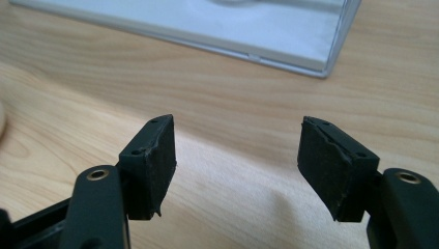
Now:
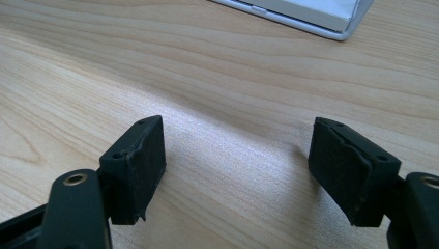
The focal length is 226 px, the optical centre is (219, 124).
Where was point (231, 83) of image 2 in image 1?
[234, 116]
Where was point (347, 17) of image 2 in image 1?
[324, 59]
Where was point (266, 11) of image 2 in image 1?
[260, 59]
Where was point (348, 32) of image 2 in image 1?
[327, 71]
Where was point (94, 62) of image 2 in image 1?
[124, 105]
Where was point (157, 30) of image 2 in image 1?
[173, 78]
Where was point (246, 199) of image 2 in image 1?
[251, 208]
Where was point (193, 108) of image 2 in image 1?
[204, 137]
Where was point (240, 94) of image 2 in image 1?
[242, 125]
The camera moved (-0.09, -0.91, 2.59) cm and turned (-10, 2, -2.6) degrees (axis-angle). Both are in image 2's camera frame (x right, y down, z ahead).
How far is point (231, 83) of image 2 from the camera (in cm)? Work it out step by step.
Match in image 1: (234, 116)
Lens distortion: small
Corrected for the turn = (234, 116) rotated by (10, -2, 2.6) degrees = (228, 76)
Parallax in y = 76 - 83 = -7 px, too small to triangulate
Depth ≈ 12.7 cm
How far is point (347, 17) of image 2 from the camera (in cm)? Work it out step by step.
Match in image 1: (324, 59)
Lens distortion: small
Corrected for the turn = (324, 59) rotated by (10, -2, 2.6) degrees = (325, 20)
Parallax in x = 325 - 347 = -22 px
Pixels from centre = 325 - 219 = 106 px
Depth = (focal length × move right - pixels from centre × move ahead) / parallax = (226 × (-0.09) - 106 × 2.59) / (-22) = (-20.34 - 274.54) / (-22) = -294.88 / (-22) = 13.4 cm
